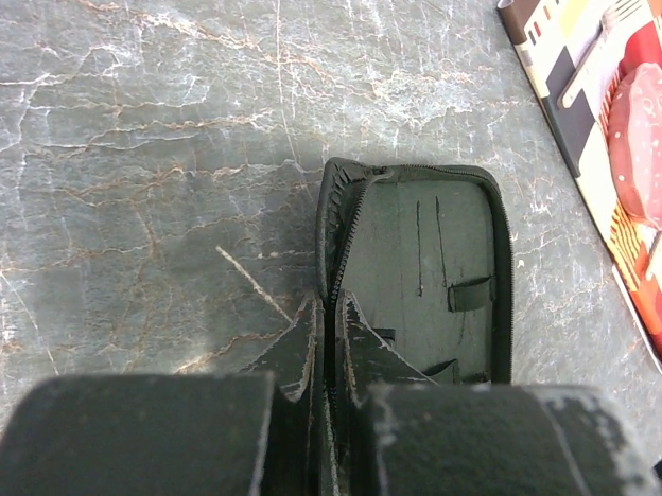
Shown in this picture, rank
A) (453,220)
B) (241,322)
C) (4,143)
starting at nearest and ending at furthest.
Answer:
(4,143) → (241,322) → (453,220)

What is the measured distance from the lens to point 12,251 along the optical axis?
0.138 meters

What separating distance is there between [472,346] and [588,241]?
239 mm

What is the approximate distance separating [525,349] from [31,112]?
0.351m

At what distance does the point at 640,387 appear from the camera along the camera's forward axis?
504mm

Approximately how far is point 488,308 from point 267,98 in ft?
0.640

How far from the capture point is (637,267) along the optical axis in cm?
49.6

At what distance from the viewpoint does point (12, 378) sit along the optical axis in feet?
0.451

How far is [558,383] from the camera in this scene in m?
0.373

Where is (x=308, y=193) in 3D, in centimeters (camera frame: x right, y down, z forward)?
(-1.1, -2.7, 21.0)

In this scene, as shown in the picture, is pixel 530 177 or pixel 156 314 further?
pixel 530 177

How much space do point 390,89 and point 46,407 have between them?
24.7 centimetres

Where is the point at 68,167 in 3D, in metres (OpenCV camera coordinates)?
(-0.094, -0.029, 0.148)

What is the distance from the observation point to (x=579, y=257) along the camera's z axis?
15.93 inches

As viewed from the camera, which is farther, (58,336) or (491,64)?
(491,64)

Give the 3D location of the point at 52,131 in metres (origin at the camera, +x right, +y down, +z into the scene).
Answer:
(-0.098, -0.041, 0.146)

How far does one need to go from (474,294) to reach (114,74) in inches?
8.96

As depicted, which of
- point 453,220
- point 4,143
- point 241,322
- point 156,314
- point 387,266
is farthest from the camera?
point 453,220

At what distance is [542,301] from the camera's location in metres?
0.356

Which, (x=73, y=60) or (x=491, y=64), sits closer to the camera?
(x=73, y=60)

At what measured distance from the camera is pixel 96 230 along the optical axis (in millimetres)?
153

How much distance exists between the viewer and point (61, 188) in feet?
0.482

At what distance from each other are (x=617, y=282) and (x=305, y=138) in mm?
436
